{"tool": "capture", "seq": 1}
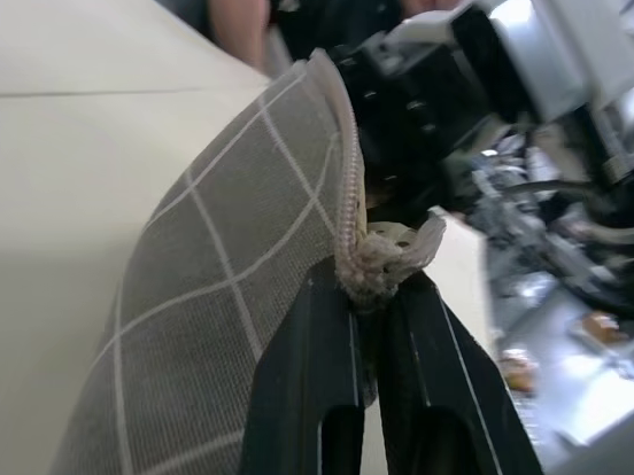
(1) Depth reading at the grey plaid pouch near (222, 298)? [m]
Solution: 0.120
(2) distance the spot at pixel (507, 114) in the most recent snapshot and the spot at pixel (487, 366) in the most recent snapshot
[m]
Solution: 0.111
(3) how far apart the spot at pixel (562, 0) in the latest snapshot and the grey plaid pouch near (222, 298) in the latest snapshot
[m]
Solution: 0.127
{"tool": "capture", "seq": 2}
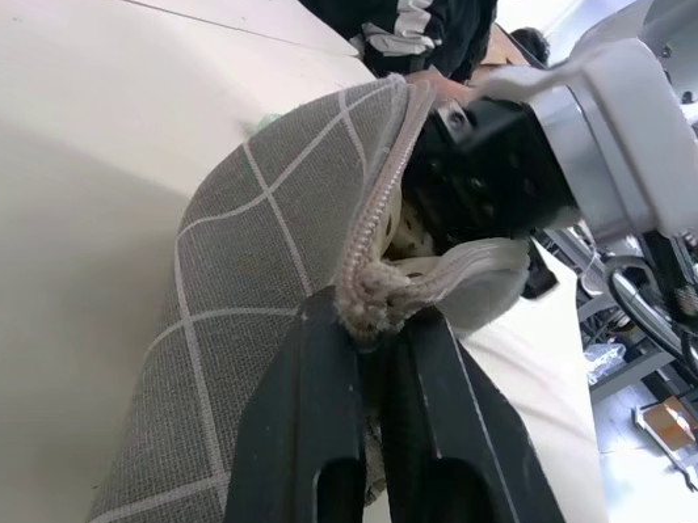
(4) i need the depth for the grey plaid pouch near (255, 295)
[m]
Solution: 0.121
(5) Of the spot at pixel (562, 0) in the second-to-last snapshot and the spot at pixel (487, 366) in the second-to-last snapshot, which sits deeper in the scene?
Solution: spot at pixel (562, 0) in the second-to-last snapshot
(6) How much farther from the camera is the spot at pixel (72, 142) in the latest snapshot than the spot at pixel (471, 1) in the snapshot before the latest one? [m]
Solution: 0.067
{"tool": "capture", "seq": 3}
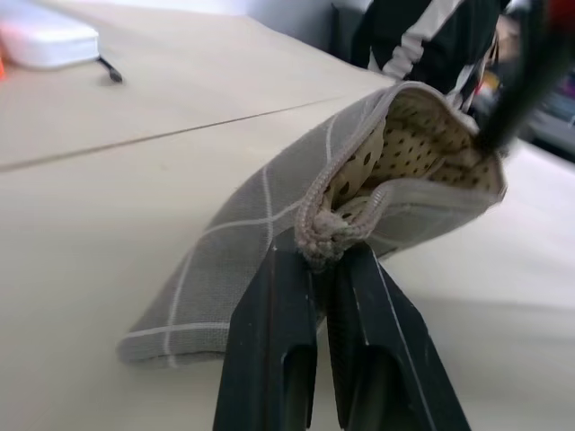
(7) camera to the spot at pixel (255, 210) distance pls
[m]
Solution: 0.129
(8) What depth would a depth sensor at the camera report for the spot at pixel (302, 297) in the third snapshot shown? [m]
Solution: 0.064
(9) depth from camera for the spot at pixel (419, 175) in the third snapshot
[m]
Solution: 0.153
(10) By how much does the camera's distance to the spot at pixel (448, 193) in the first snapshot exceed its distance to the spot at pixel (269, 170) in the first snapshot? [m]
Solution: 0.029
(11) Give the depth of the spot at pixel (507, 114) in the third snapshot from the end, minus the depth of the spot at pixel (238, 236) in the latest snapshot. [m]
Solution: 0.026
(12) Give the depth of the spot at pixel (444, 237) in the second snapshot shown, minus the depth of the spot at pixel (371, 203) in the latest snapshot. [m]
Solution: 0.069
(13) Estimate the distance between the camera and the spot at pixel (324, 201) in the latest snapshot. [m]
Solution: 0.080
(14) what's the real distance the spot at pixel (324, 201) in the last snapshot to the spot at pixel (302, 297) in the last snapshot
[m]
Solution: 0.025
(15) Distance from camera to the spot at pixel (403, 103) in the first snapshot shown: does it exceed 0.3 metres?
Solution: no
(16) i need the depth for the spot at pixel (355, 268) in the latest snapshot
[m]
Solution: 0.069
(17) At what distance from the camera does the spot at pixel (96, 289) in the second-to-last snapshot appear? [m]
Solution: 0.164
